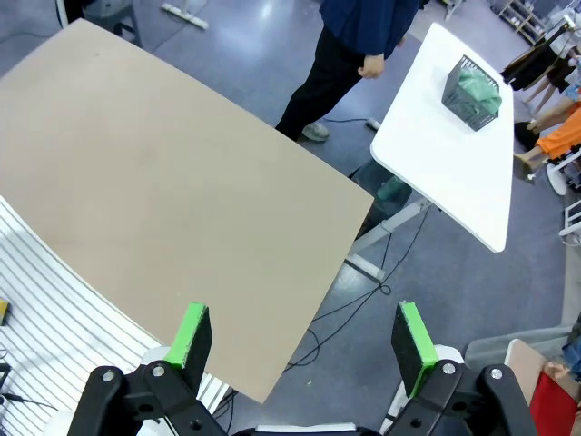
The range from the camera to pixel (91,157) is 27 in.
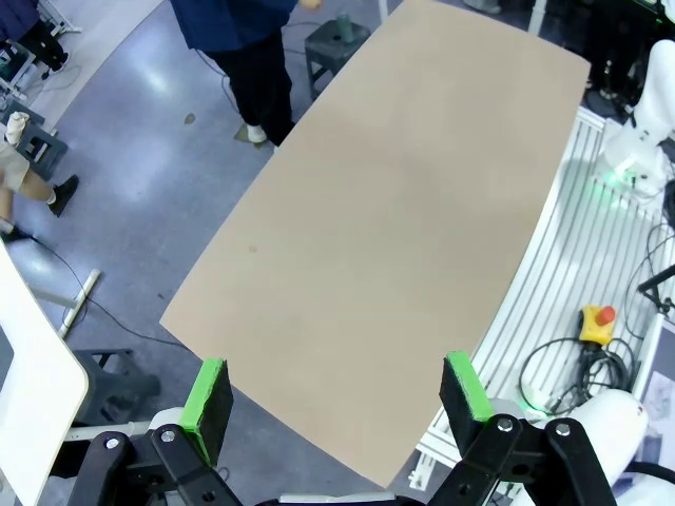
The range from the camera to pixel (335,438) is 26 in.
